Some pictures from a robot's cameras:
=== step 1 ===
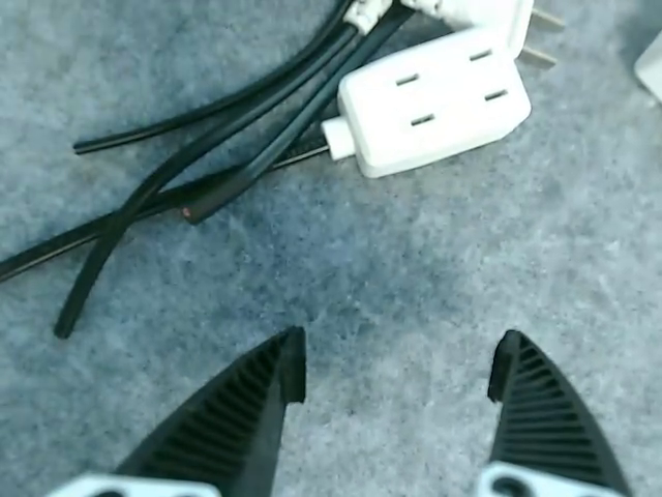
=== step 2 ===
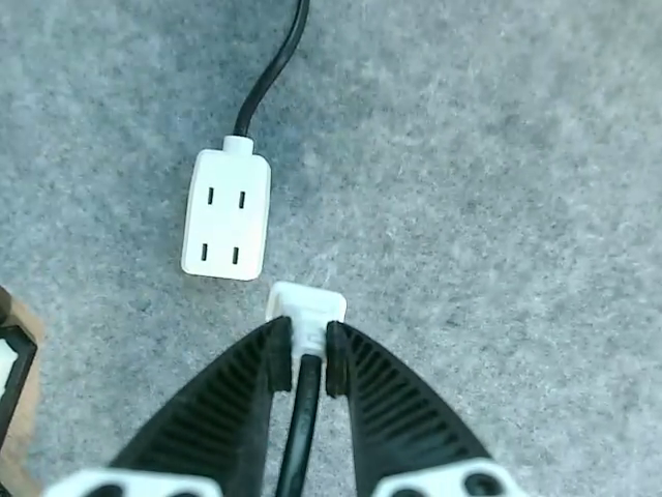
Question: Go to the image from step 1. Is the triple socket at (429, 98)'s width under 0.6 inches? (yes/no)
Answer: No

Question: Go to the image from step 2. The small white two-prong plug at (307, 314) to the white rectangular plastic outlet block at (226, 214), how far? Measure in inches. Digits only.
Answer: 2.6

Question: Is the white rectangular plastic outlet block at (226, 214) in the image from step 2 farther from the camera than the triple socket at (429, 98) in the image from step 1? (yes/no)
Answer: Yes

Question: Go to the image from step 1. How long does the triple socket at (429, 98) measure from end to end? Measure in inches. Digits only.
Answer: 2.3

